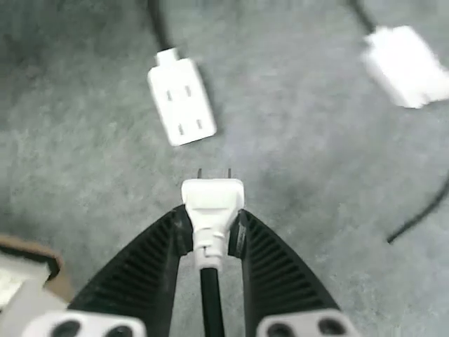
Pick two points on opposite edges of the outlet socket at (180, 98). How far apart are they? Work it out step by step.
Actual size ≈ 6.1 cm
Opposite edges: (164, 50), (194, 140)
Size in the image = sqrt((194 - 164)^2 + (140 - 50)^2) = 95 px
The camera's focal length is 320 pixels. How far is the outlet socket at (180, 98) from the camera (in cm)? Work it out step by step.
Distance = focal length * actual size / size in the image = 320 * 6.1 / 95 = 20.5 cm
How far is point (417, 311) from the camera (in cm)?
34.0
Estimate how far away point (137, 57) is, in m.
0.21
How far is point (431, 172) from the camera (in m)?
0.29
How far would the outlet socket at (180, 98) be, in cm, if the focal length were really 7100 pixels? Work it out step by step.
Distance = focal length * actual size / size in the image = 7100 * 6.1 / 95 = 455.9 cm
